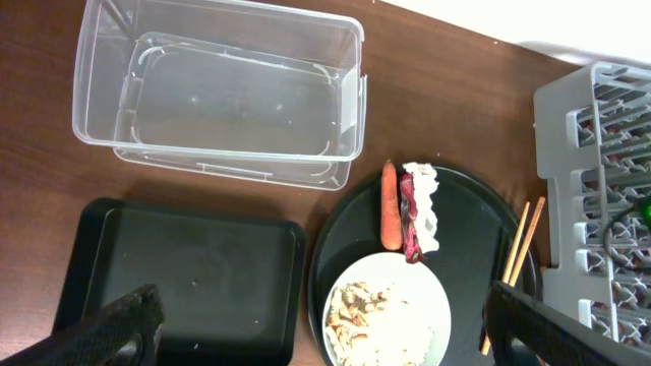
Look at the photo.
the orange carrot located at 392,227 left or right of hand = right
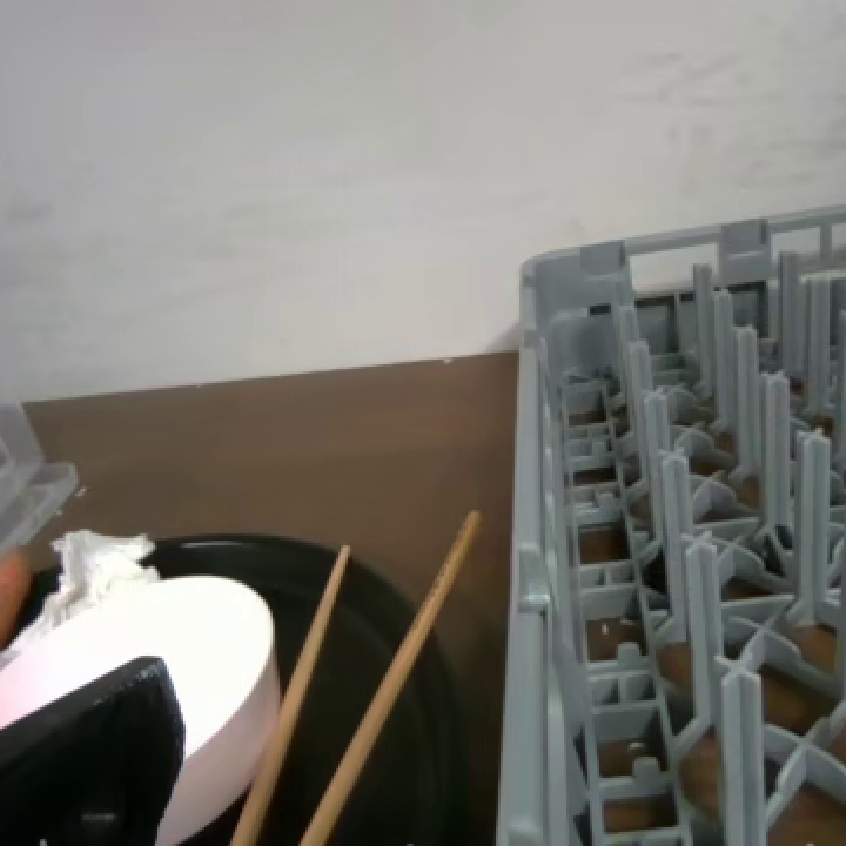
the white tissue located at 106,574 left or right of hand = left
